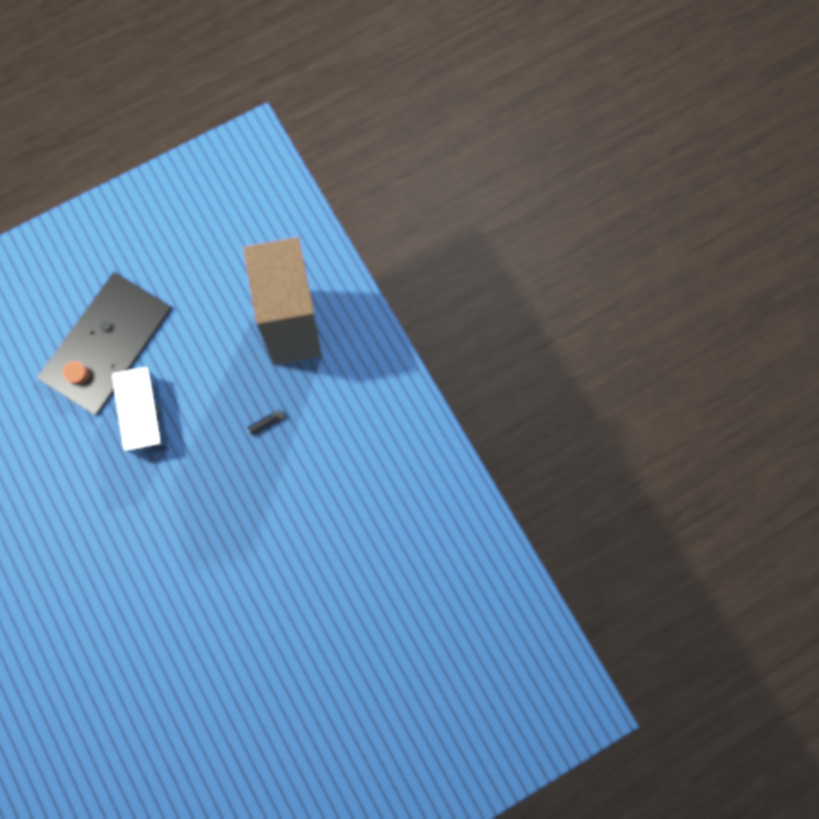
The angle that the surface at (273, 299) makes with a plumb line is 90°.
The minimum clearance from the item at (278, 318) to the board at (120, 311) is 12.3 cm.
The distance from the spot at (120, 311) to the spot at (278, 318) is 30.4 cm.
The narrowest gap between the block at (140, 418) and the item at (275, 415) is 10.9 cm.
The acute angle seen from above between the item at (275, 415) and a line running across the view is 31°.
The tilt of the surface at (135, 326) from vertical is 90°.
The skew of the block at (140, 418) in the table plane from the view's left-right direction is 78°.
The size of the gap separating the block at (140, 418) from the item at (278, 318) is 15.9 cm.
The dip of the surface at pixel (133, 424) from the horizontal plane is 0°.
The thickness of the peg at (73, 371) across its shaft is 2.8 cm.
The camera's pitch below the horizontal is 78°.
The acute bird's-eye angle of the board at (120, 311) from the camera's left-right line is 59°.
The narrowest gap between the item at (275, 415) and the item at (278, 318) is 6.3 cm.
